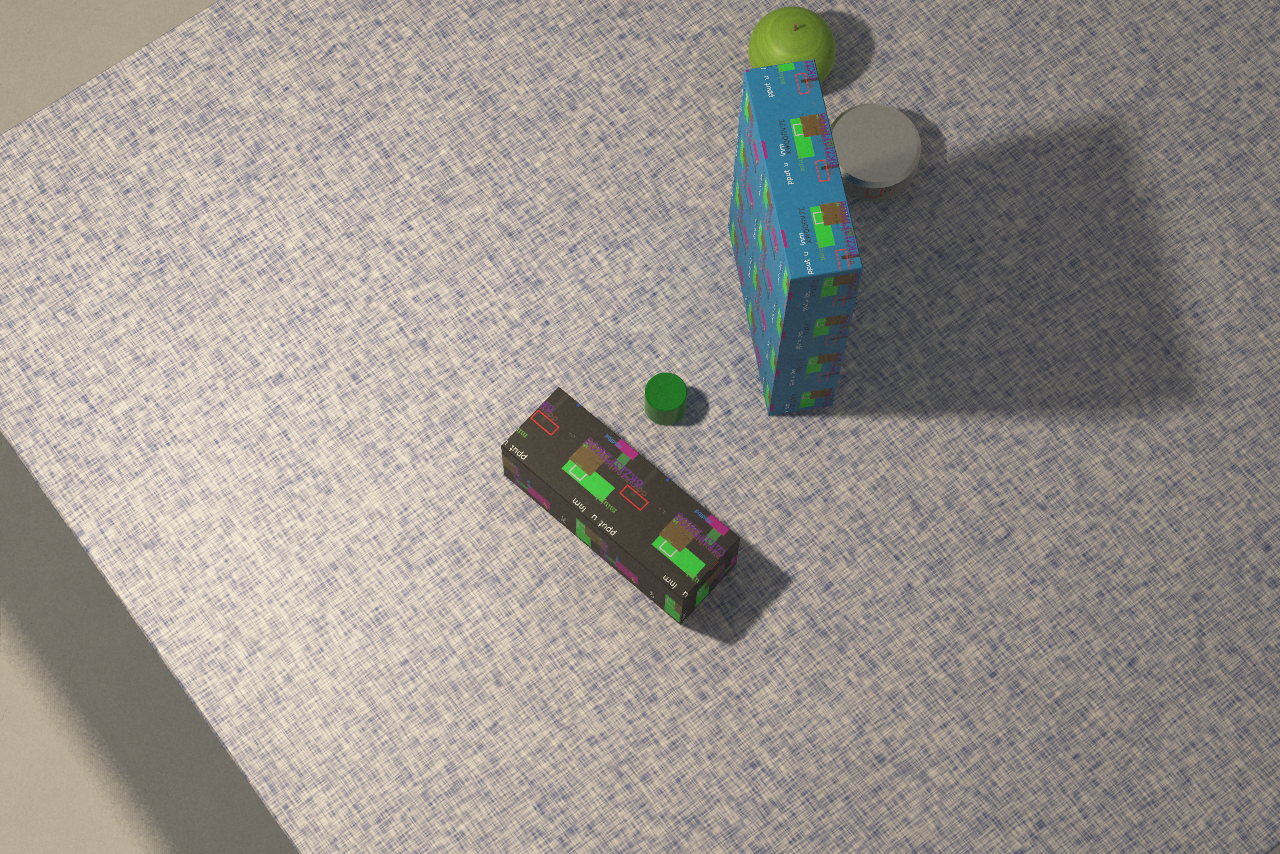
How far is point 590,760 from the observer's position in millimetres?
2105

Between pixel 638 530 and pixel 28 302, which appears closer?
pixel 638 530

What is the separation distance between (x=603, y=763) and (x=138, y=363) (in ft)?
1.769

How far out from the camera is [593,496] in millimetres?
2114

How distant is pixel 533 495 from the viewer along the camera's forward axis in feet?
7.135

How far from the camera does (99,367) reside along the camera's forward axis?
222.7 cm

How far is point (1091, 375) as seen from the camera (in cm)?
223.6

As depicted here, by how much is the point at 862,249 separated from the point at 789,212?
0.315m

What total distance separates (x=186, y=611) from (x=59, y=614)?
74.0cm

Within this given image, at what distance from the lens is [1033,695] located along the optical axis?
6.989ft

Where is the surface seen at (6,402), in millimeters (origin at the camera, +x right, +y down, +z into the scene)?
(-548, -21, 2214)

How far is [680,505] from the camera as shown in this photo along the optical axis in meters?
2.112

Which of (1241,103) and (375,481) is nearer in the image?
(375,481)

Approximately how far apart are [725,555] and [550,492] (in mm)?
155

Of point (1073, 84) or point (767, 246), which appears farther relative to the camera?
point (1073, 84)

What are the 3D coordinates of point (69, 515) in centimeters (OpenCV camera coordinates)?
(-48.5, 7.5, 217.7)

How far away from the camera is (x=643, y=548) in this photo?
2098mm
